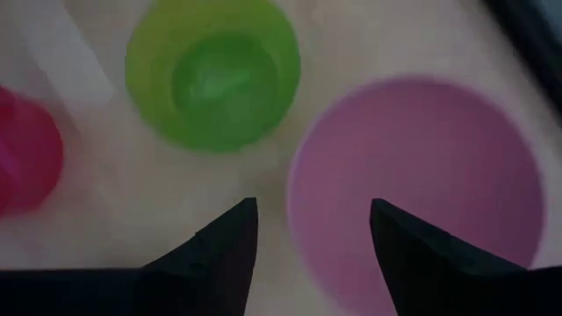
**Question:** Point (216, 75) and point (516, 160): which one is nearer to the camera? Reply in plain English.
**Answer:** Between point (216, 75) and point (516, 160), the one more in the foreground is point (516, 160).

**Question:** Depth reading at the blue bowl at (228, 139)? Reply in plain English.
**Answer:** This photo doesn't show any blue bowl.

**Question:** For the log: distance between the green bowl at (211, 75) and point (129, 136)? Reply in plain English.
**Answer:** In the real scene, the green bowl at (211, 75) and point (129, 136) are separated by 86 millimetres, point to point.

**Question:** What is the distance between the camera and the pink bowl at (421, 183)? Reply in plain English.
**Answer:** The z-distance from the camera to the pink bowl at (421, 183) is 213 millimetres.

